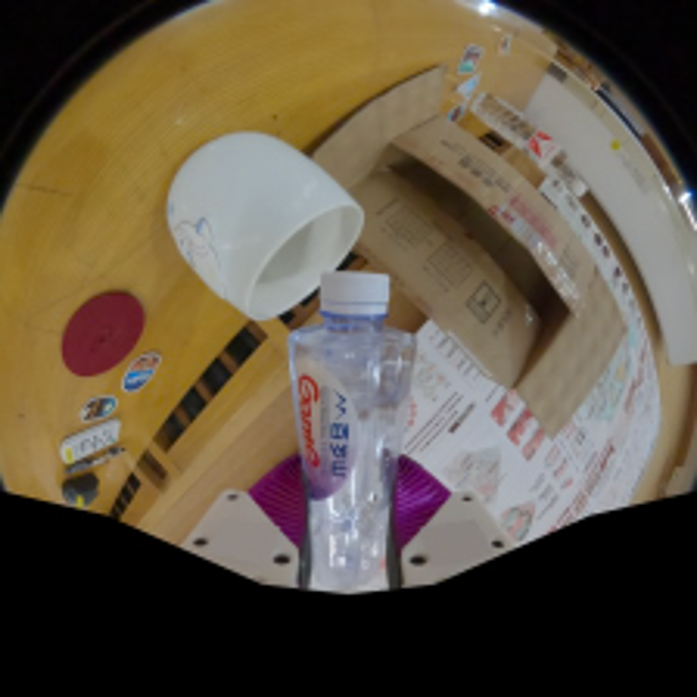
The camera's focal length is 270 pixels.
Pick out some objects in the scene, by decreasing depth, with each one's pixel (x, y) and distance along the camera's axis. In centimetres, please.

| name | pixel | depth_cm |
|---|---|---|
| cardboard box | [452, 222] | 29.0 |
| round blue sticker | [144, 368] | 23.3 |
| white cup | [253, 216] | 9.7 |

